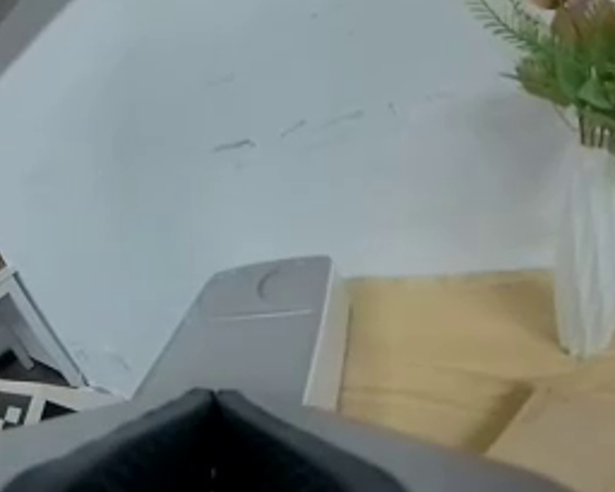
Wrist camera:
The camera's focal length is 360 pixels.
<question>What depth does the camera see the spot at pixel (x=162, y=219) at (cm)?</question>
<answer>69.1</answer>
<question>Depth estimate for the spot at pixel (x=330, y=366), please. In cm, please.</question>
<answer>39.5</answer>
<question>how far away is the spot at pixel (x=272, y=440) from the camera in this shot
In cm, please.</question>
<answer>8.1</answer>
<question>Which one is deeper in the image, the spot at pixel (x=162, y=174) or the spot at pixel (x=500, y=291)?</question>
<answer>spot at pixel (x=162, y=174)</answer>
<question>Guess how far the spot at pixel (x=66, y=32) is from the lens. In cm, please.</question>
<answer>51.9</answer>
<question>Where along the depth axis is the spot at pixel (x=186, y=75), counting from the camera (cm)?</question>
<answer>49.9</answer>
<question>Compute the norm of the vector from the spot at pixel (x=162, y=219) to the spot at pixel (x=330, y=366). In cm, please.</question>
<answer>47.2</answer>
